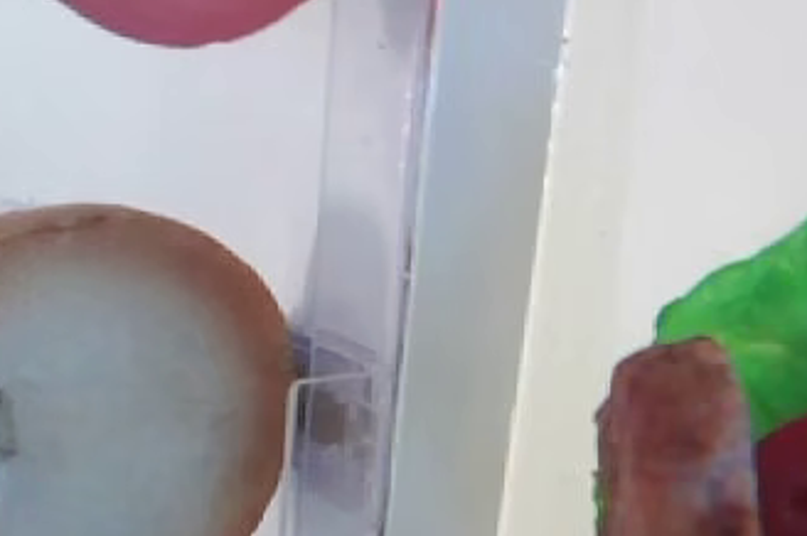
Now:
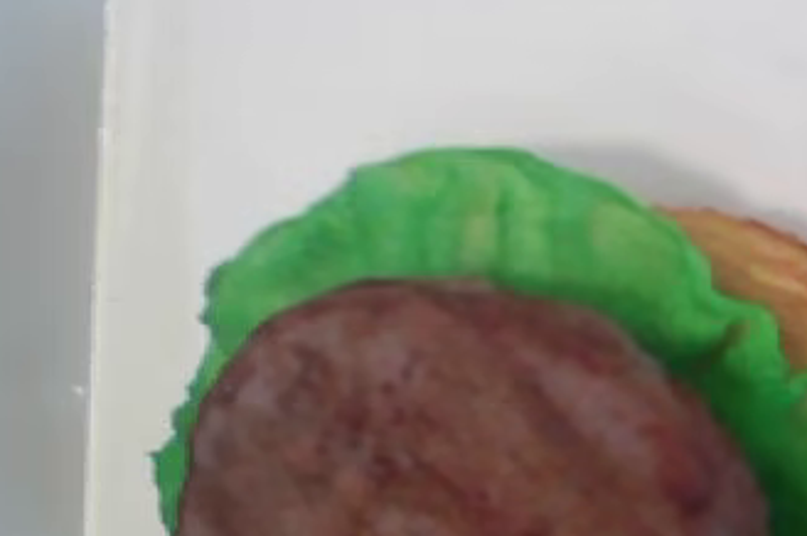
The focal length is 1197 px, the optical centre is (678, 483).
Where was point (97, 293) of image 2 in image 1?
[529, 324]
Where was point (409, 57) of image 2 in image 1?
out of view
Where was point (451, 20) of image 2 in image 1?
out of view
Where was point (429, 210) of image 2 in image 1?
out of view
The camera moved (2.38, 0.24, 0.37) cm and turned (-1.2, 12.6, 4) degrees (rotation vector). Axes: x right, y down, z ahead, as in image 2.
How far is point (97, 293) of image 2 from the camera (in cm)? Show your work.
In image 1: (529, 324)
Lens distortion: small
With the camera's turn undone = (529, 324) rotated by (1.2, -12.6, -4) degrees = (236, 310)
Shift in x = 236 - 97 = 139 px
Pixels from centre = 236 - 678 = -442 px
Depth = (focal length × move right - pixels from centre × move ahead) / shift = (1197 × 2.38 - (-442) × 0.37) / 139 = (2848.86 - (-163.54)) / 139 = 3012.4 / 139 = 21.7 cm
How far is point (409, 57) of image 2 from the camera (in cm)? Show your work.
In image 1: out of view, so can't triangulate
Estimated depth ≈ 18.7 cm
